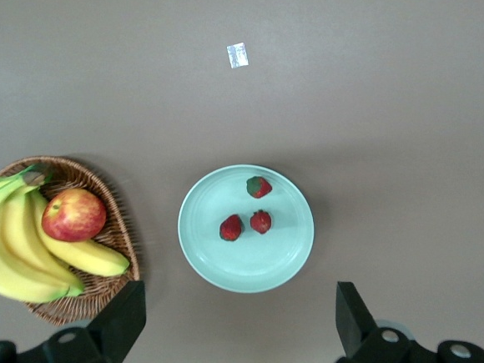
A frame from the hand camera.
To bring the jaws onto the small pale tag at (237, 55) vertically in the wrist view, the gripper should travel 19 cm up.
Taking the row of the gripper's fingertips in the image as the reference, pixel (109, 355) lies below it.
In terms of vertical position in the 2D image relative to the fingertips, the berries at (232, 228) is further up.
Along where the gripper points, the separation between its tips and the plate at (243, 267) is 33 cm.
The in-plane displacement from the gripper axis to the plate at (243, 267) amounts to 2 cm left and 12 cm down.
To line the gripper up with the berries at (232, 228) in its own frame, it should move 3 cm left and 5 cm down.
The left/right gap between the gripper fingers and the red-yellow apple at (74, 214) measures 24 cm left.
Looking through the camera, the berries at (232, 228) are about 46 cm away.
